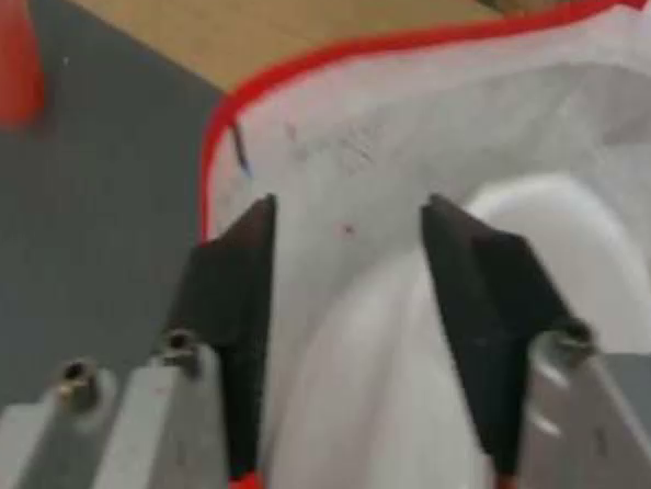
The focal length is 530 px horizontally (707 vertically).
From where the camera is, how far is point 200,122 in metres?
0.489

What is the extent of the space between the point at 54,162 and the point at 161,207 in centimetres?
10.0

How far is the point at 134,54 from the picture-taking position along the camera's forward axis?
510 millimetres

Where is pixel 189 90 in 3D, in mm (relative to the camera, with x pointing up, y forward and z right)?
(111, 503, -132)

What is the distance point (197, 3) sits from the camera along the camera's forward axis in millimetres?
553

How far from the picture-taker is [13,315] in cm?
39.3

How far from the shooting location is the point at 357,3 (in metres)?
0.590

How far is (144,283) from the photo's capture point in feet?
1.373

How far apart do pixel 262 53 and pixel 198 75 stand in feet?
0.224

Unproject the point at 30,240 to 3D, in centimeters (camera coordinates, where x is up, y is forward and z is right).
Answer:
(0.2, 41.8, -23.7)

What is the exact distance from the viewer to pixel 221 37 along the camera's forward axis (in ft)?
1.761

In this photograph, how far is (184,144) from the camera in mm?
476

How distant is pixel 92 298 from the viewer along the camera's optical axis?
0.407m

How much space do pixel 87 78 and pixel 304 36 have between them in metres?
0.220

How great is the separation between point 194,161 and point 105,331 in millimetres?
135

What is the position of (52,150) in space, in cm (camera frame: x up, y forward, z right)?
(6.1, 45.3, -24.0)
